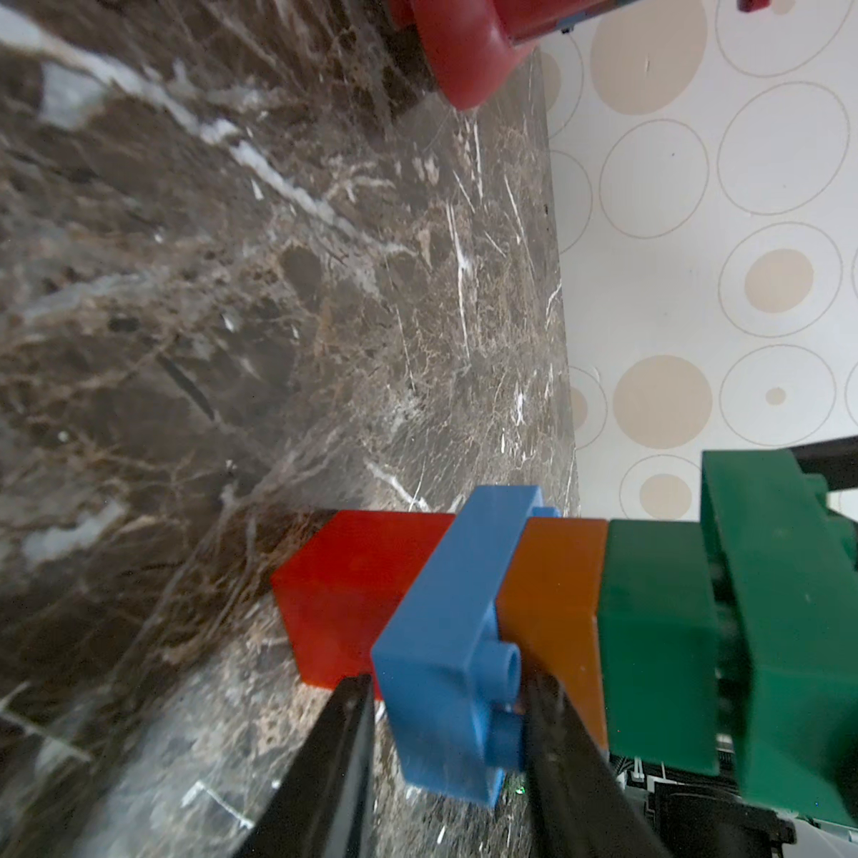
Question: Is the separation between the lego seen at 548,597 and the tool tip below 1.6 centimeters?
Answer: no

